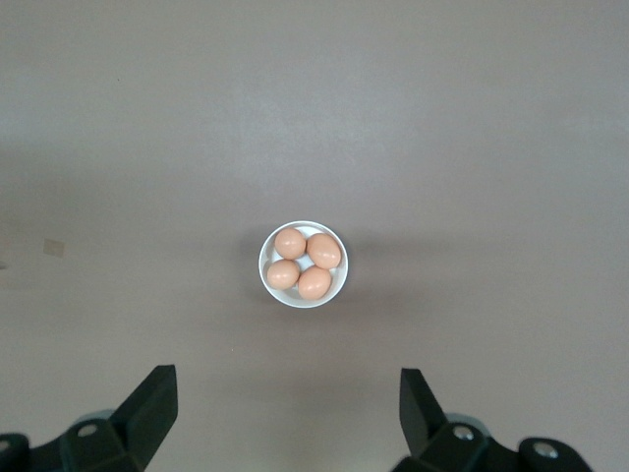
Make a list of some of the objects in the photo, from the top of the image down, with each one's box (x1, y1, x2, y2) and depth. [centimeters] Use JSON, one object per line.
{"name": "white bowl", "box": [258, 221, 349, 308], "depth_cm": 52.3}
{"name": "brown egg", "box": [274, 228, 307, 260], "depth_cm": 49.8}
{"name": "brown egg", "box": [307, 233, 341, 269], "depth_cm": 50.5}
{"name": "brown egg", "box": [266, 260, 300, 290], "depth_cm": 50.6}
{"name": "brown egg", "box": [298, 266, 331, 300], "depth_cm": 50.8}

